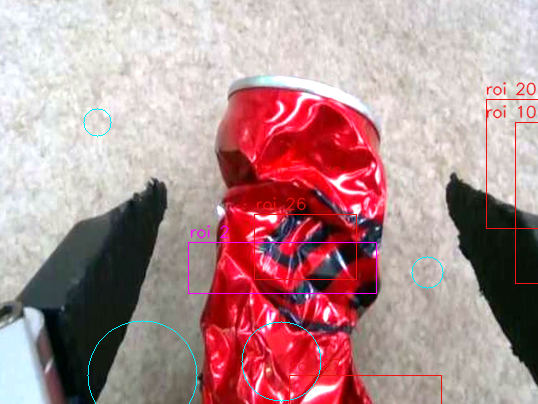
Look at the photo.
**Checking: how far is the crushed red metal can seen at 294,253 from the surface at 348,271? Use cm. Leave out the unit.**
1.5

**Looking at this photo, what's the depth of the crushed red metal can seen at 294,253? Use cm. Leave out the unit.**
9.4

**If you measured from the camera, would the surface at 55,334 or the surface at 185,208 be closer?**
surface at 55,334

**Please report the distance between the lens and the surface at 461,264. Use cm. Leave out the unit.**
13.6

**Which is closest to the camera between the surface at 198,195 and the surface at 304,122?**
surface at 304,122

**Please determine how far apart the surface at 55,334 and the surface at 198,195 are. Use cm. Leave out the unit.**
7.4

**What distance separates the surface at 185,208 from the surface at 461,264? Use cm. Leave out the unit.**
11.0

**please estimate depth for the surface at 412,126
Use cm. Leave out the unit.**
16.2

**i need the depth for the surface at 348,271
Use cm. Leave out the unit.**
9.5

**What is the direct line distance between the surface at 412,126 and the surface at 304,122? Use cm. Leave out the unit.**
8.6

